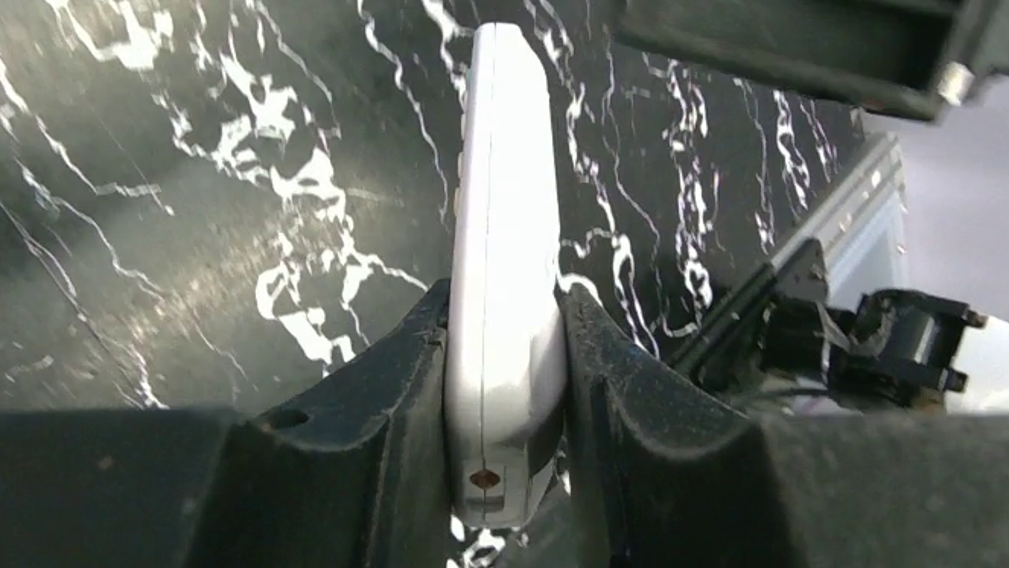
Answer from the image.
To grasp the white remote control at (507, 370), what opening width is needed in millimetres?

19mm.

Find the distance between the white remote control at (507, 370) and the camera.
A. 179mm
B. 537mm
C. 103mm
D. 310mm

C

